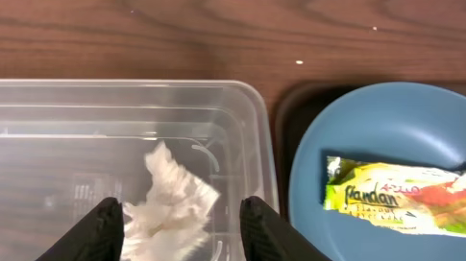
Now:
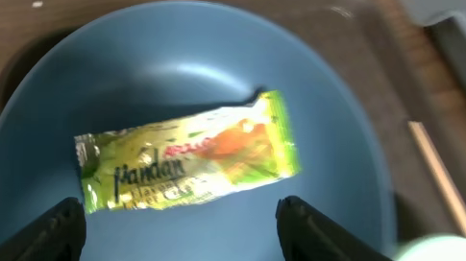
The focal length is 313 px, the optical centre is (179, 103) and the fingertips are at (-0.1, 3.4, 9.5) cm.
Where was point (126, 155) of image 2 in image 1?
[358, 180]
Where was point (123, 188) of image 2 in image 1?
[351, 201]
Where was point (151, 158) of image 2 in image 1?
[372, 187]
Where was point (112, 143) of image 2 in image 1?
[355, 169]
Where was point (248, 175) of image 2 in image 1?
[453, 225]
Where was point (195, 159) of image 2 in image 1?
[406, 199]
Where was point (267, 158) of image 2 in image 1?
out of view
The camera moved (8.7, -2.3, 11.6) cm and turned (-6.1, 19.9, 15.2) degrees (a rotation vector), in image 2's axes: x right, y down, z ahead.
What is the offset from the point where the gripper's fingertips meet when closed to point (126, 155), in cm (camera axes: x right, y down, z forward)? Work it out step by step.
In image 1: (358, 180)
Lens distortion: small
With the camera's turn undone = (358, 180) rotated by (6.1, -19.9, -15.2) degrees = (241, 109)
Shift in x = 241 - 126 = 115 px
Pixels from centre = 241 - 179 = 62 px
Depth = (focal length * move right - pixels from centre * move ahead) / shift = (313 * 8.7 - 62 * 11.6) / 115 = (2723.1 - 719.2) / 115 = 2003.9 / 115 = 17.4 cm
Right of the camera = (x - centre x) * depth / focal length = (126 - 179) * 17.4 / 313 = -2.9 cm
Down from the camera = (y - centre y) * depth / focal length = (155 - 103) * 17.4 / 313 = 2.9 cm
Offset = (right, down, depth) - fingertips = (-2.9, 2.9, 17.4) - (-0.1, 3.4, 9.5) = (-2.8, -0.5, 7.9) cm
If I closed now, would that point be between the fingertips? no
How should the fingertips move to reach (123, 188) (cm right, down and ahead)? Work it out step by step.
In image 1: (351, 201)
Lens distortion: small
With the camera's turn undone = (351, 201) rotated by (6.1, -19.9, -15.2) degrees = (239, 128)
Shift in x = 239 - 123 = 116 px
Pixels from centre = 239 - 179 = 60 px
Depth = (focal length * move right - pixels from centre * move ahead) / shift = (313 * 8.7 - 60 * 11.6) / 116 = (2723.1 - 696) / 116 = 2027.1 / 116 = 17.5 cm
Right of the camera = (x - centre x) * depth / focal length = (123 - 179) * 17.5 / 313 = -3.1 cm
Down from the camera = (y - centre y) * depth / focal length = (188 - 103) * 17.5 / 313 = 4.8 cm
Offset = (right, down, depth) - fingertips = (-3.1, 4.8, 17.5) - (-0.1, 3.4, 9.5) = (-3.0, 1.4, 8.0) cm
If I closed now, would that point be between the fingertips? no
